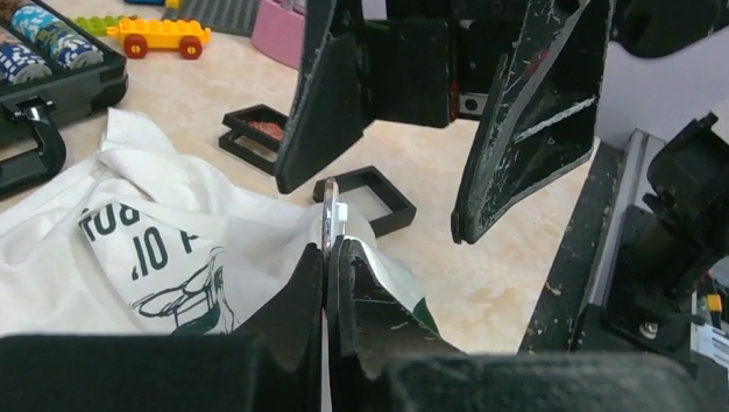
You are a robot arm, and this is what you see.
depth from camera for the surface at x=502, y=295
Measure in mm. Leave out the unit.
440
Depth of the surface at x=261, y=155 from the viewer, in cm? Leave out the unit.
49.0
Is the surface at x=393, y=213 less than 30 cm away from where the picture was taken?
No.
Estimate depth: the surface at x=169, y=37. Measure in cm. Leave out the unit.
59.0
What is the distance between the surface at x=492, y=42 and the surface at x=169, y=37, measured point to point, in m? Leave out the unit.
0.496
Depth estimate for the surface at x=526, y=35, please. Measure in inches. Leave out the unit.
6.4
